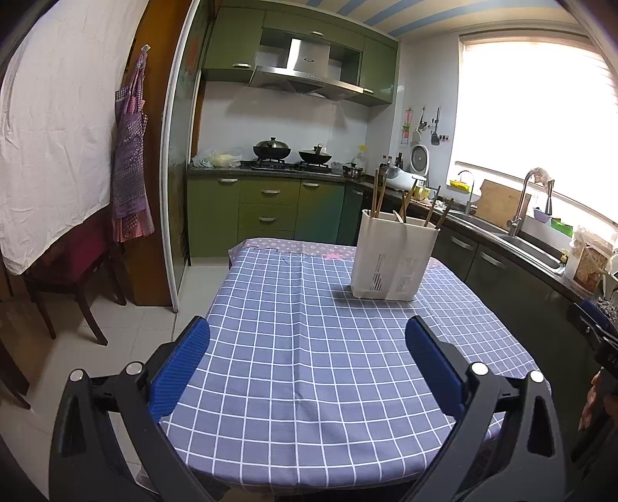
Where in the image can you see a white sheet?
[53, 146]

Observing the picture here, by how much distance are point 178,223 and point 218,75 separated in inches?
51.71

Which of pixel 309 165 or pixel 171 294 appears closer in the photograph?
pixel 171 294

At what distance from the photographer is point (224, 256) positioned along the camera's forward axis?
1895 millimetres

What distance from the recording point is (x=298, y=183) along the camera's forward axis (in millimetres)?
1804

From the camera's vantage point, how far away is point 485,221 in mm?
1173

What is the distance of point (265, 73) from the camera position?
4.786 ft

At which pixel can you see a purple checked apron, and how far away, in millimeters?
(129, 162), 838 millimeters

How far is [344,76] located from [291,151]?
98.3 centimetres

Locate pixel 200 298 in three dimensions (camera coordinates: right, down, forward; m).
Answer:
(-0.722, 0.309, 1.477)

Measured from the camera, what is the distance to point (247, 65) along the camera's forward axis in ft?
4.576

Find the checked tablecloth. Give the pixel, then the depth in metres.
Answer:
(293, 347), 0.307 metres

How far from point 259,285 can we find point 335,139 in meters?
2.252

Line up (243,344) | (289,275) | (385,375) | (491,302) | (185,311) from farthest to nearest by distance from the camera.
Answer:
(185,311), (491,302), (289,275), (243,344), (385,375)

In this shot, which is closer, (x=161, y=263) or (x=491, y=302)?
(x=491, y=302)

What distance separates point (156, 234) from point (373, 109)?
2371 mm

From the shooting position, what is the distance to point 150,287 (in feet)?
4.042

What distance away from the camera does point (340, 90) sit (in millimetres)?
1736

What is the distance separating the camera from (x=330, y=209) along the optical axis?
6.520 feet

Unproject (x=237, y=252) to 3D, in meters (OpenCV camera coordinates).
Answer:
(-0.195, 0.000, 0.649)

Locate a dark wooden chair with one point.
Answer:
[69, 278]
